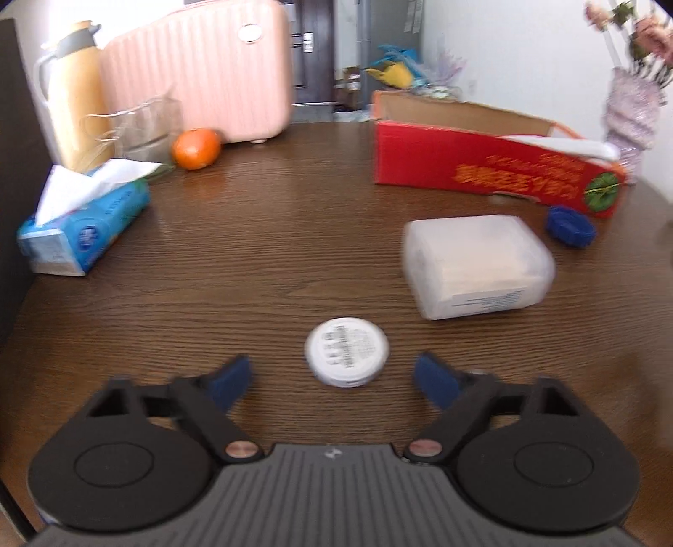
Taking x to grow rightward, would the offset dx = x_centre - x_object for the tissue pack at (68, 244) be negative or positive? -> positive
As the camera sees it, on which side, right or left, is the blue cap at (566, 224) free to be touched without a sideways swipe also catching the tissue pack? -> right
